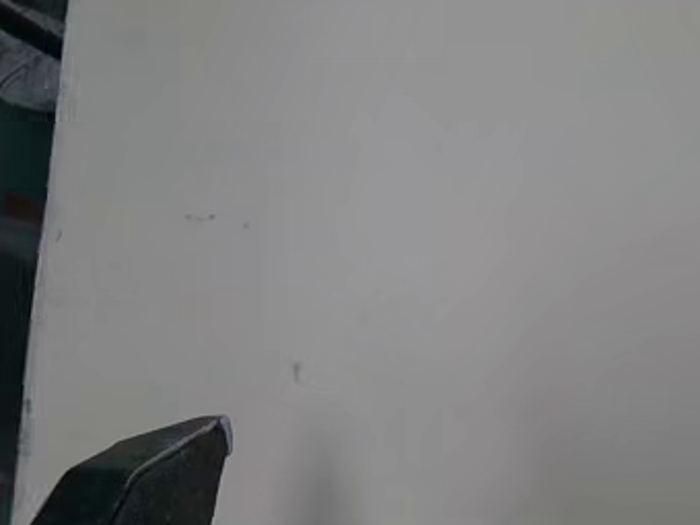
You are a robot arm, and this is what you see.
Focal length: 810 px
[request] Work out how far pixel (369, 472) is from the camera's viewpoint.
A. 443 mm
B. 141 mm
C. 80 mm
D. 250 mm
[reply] B
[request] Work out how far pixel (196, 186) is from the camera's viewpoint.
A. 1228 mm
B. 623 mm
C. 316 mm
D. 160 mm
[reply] D
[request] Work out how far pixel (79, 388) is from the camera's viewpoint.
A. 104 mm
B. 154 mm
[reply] B
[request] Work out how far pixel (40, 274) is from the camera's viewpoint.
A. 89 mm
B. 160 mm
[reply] B
